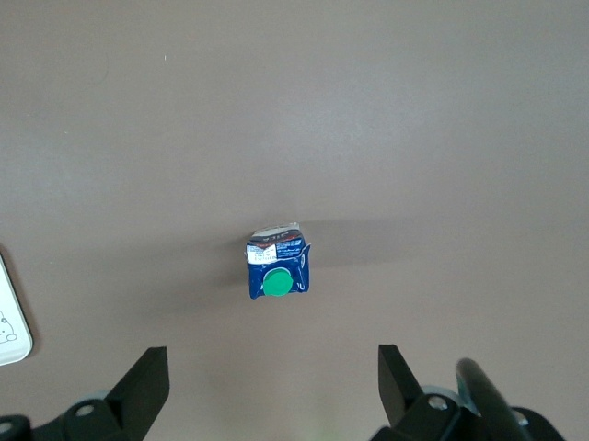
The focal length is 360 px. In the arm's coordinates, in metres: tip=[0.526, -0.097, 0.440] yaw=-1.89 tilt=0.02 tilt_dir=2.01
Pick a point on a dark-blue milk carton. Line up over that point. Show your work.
Dark-blue milk carton: at (277, 250)
Going straight down, the gripper lands at: (288, 247)
Gap right in the image: about -0.013 m
Gap up in the image: about -0.003 m
Image right, in the arm's axes = (cos(yaw), sin(yaw)) = (cos(-1.89), sin(-1.89)) = (-0.314, -0.949)
Image up, in the arm's axes = (-sin(yaw), cos(yaw)) = (0.949, -0.314)
Move = gap right * image right + gap up * image up = -0.013 * (-0.314, -0.949) + (-0.003) * (0.949, -0.314) = (0.001, 0.013) m
New position = tip + move = (0.526, -0.097) + (0.001, 0.013) = (0.527, -0.084) m
Length of the move = sqrt(0.001^2 + 0.013^2) = 0.013 m
Lined up before moving (within 0.02 m)? 0.013 < 0.02, so yes
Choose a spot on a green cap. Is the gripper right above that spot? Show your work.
Green cap: at (277, 285)
Going straight down, the gripper lands at: (288, 247)
Gap right in the image: about -0.013 m
Gap up in the image: about -0.043 m
Image right, in the arm's axes = (cos(yaw), sin(yaw)) = (cos(-1.89), sin(-1.89)) = (-0.314, -0.949)
Image up, in the arm's axes = (-sin(yaw), cos(yaw)) = (0.949, -0.314)
Move = gap right * image right + gap up * image up = -0.013 * (-0.314, -0.949) + (-0.043) * (0.949, -0.314) = (-0.037, 0.026) m
New position = tip + move = (0.526, -0.097) + (-0.037, 0.026) = (0.489, -0.071) m
Length of the move = sqrt((-0.037)^2 + 0.026^2) = 0.045 m
Lined up (within 0.02 m)? 0.045 >= 0.02, so no
